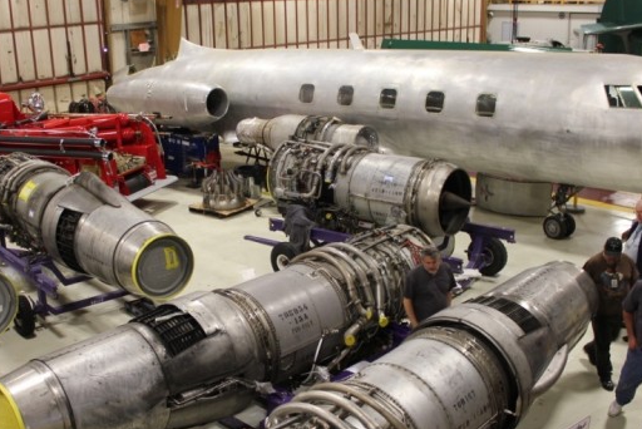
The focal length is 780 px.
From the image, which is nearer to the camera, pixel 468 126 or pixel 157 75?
pixel 468 126

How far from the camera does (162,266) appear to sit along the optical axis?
9.56 m

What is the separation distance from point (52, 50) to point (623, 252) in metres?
20.8

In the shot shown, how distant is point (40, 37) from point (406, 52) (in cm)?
1395

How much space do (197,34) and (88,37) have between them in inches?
173

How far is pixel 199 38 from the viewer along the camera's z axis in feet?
95.7

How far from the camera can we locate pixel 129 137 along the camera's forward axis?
16.3 m

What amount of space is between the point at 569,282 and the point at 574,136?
567cm

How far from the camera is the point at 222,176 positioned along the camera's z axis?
16425mm

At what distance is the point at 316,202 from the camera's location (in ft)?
40.1

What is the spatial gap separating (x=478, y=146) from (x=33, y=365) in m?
9.75

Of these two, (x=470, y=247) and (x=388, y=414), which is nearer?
(x=388, y=414)

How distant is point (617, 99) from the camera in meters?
12.8

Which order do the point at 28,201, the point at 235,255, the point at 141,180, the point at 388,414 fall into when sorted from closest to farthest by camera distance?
the point at 388,414 → the point at 28,201 → the point at 235,255 → the point at 141,180

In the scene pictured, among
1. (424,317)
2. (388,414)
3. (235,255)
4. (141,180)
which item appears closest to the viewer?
(388,414)

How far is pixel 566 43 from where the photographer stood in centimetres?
3875

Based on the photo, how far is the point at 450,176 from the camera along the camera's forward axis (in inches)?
456

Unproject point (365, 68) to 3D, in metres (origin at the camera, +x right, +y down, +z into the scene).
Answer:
(0.90, -2.96, 16.09)

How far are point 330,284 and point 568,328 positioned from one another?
2.34m

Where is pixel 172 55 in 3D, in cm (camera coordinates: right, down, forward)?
(-519, -553, 2723)

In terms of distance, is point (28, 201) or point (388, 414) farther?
point (28, 201)

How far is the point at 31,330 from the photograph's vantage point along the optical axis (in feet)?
34.2

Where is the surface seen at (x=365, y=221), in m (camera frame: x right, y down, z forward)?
(0.67, 0.11, 11.96)
